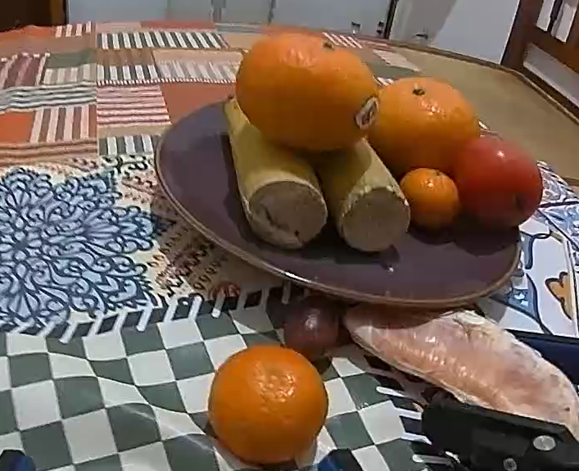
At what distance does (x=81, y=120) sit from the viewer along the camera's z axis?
709mm

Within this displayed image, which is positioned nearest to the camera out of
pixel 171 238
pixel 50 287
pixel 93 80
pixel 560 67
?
pixel 50 287

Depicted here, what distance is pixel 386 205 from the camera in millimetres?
220

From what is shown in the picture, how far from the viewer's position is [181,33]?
113.1 cm

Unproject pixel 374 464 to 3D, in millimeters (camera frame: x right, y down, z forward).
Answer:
(31, 75, 155)

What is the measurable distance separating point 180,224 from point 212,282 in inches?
1.68

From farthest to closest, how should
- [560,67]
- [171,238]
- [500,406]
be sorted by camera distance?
1. [560,67]
2. [171,238]
3. [500,406]

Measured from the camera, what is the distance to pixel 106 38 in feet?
3.439

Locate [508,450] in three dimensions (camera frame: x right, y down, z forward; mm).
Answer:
(71, 61, 134)

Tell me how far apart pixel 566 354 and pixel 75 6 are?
83.60 inches

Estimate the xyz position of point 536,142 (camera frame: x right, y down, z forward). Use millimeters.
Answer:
(588, -236, 1075)

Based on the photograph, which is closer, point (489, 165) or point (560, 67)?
point (489, 165)

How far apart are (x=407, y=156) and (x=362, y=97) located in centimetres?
7.3

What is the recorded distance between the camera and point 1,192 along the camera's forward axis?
240 millimetres

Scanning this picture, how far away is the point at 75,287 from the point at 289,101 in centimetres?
11.8

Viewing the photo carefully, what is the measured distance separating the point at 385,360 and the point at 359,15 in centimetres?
233.0

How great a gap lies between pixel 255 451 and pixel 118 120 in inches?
26.67

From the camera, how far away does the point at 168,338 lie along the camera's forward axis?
0.604ft

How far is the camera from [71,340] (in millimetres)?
175

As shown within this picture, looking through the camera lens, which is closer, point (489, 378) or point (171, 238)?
point (489, 378)

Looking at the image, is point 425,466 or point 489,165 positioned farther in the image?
point 489,165

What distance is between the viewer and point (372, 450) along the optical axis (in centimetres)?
16.0

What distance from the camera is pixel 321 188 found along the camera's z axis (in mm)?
232
